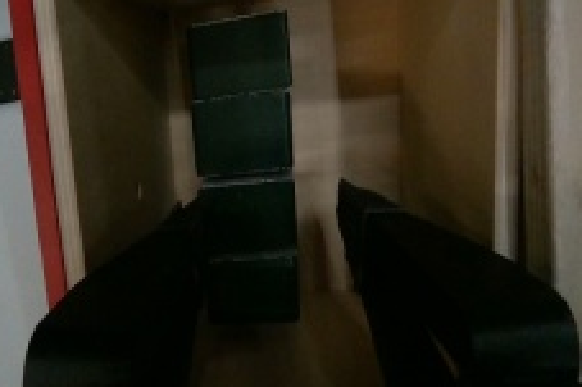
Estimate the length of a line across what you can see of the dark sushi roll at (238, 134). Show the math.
Physical size ≈ 3.1 cm
Edge pixels: (196, 138), (290, 130)
Size in the image = √((290 − 196)² + (138 − 130)²) = 94 px
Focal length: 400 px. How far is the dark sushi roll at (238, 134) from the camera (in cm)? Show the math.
Depth = focal length × physical size / size in the image = 400 × 3.1 / 94 = 13.2 cm
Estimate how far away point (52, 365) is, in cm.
7.0
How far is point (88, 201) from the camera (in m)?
0.11
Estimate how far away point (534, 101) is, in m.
0.09
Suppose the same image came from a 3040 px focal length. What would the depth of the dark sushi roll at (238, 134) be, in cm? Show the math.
Depth = focal length × physical size / size in the image = 3040 × 3.1 / 94 = 100.3 cm
